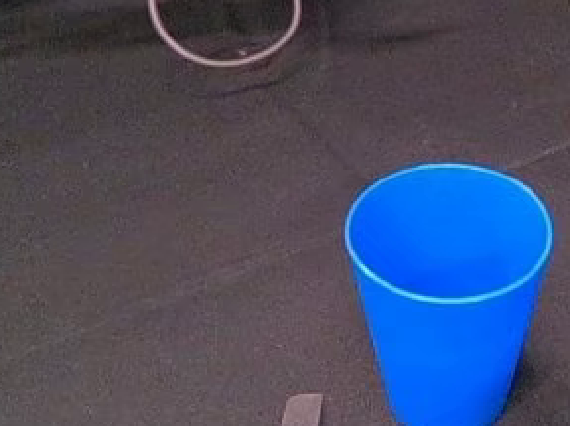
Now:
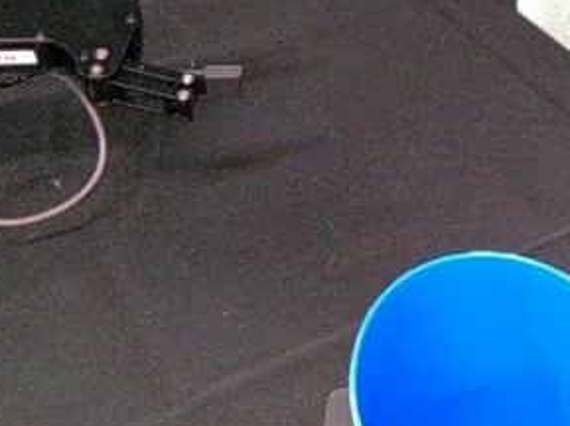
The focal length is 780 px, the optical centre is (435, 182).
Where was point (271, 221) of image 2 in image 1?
[447, 79]
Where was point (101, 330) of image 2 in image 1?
[312, 155]
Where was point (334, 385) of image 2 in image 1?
[545, 194]
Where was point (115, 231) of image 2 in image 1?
[305, 86]
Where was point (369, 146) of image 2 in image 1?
[523, 27]
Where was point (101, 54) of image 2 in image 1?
out of view
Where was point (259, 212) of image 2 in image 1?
[434, 72]
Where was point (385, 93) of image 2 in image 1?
out of view
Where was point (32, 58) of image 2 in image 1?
out of view
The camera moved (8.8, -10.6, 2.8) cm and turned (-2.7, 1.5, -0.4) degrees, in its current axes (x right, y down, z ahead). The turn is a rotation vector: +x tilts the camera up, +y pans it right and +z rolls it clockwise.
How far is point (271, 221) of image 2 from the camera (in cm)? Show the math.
Same point in image 1: (447, 79)
Lens distortion: small
Without the rotation = (447, 79) rotated by (2.7, -1.5, 0.4) degrees = (427, 41)
Disparity in y = 41 - 221 = -180 px
Pixels from centre = 41 - 182 = -141 px
Depth = (focal length * move down - pixels from centre * move ahead) / disparity = (780 * (-10.6) - (-141) * 2.8) / (-180) = (-8268 - (-394.8)) / (-180) = -7873.2 / (-180) = 43.7 cm
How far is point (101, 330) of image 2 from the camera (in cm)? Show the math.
Same point in image 1: (312, 155)
Lens distortion: small
Without the rotation = (312, 155) rotated by (2.7, -1.5, 0.4) degrees = (291, 117)
Disparity in y = 117 - 330 = -213 px
Pixels from centre = 117 - 182 = -65 px
Depth = (focal length * move down - pixels from centre * move ahead) / disparity = (780 * (-10.6) - (-65) * 2.8) / (-213) = (-8268 - (-182)) / (-213) = -8086 / (-213) = 38.0 cm
